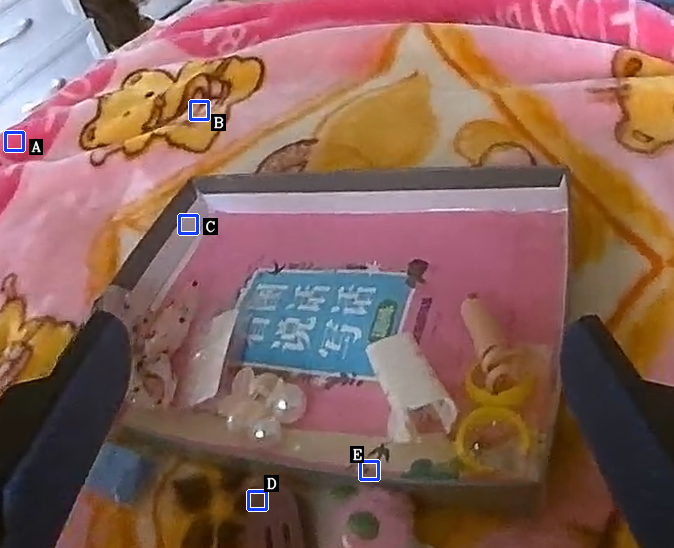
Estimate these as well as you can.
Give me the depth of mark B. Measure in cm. 68.0 cm.
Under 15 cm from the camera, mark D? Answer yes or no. No.
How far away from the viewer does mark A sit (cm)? 65.9 cm.
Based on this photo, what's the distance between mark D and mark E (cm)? 6.1 cm.
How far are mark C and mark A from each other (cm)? 31.5 cm.
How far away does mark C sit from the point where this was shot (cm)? 51.0 cm.
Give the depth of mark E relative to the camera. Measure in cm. 32.5 cm.
